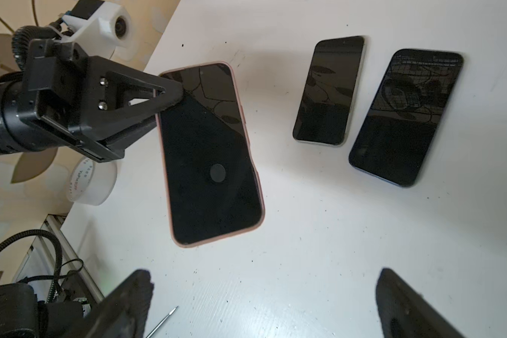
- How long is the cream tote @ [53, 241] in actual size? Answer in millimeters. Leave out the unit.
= no cream tote in view
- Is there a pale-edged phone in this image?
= yes
